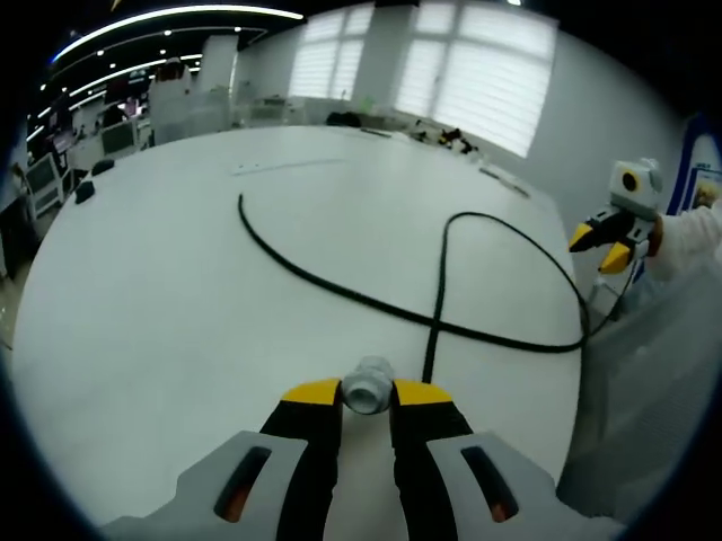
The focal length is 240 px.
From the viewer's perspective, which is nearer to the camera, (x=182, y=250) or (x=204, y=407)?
(x=204, y=407)

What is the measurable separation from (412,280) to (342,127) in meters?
1.17

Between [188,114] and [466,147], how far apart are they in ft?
6.50

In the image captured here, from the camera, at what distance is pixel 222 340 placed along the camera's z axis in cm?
13.5

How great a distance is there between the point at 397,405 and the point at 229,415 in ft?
0.31

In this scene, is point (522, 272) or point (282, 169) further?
point (282, 169)

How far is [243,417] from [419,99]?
2781 millimetres

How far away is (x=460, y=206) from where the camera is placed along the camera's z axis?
44.2cm

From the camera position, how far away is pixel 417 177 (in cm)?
54.1

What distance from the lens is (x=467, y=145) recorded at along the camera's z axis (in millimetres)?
1433

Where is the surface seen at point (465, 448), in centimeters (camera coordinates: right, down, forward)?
(3.0, 5.2, 5.2)

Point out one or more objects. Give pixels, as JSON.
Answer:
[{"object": "small white cable gland", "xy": [368, 390]}]

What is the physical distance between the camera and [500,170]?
4.433 ft

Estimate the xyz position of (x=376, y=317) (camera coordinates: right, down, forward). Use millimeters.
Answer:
(10, 35, 181)

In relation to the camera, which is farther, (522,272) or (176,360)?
(522,272)

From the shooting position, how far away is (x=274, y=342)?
14.6 cm

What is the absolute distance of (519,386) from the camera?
148mm

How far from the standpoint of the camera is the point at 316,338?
0.15 metres
